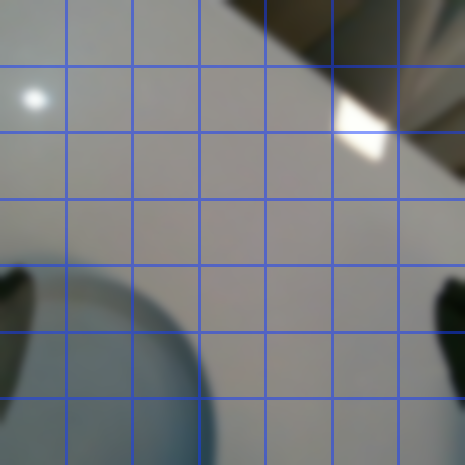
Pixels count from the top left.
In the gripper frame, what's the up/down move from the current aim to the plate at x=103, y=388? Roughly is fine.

down 8 inches

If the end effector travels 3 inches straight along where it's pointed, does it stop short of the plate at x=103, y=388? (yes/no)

yes

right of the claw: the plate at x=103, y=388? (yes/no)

no

